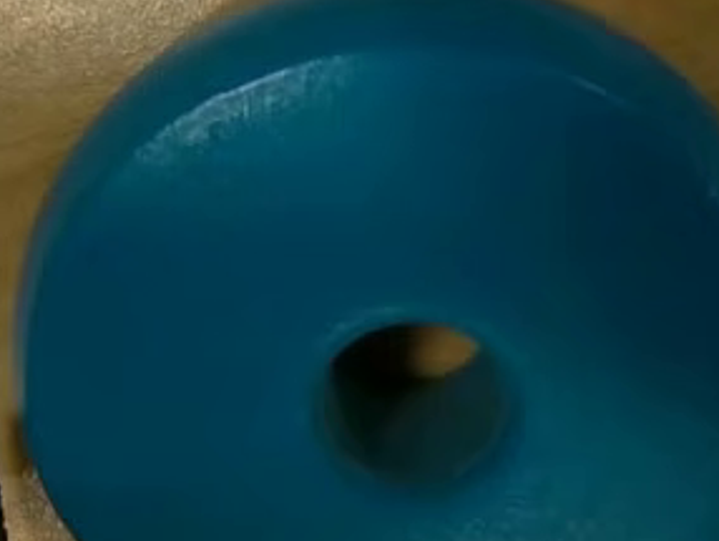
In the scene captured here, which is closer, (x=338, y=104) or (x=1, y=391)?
(x=338, y=104)

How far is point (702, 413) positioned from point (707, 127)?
24 millimetres

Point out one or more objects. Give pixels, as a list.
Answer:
- dark blue ring (172,383)

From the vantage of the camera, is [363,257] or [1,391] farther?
[1,391]

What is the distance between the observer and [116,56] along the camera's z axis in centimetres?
8.8

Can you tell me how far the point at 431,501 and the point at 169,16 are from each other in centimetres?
4.8

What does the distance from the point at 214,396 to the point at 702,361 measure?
3.9 cm

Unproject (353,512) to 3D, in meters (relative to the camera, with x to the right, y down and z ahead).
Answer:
(0.000, 0.020, 0.086)

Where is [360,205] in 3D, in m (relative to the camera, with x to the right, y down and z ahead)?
(0.000, -0.005, 0.073)

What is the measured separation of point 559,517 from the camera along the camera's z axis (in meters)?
0.085

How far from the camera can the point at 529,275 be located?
7.5 centimetres

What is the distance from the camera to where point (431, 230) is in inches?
2.91

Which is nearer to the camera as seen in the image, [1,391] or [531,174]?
[531,174]

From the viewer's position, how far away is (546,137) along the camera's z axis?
7.0cm

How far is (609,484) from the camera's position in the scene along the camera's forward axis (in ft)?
0.275

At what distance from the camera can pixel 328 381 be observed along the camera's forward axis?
3.38 inches

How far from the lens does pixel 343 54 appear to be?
6.8 centimetres
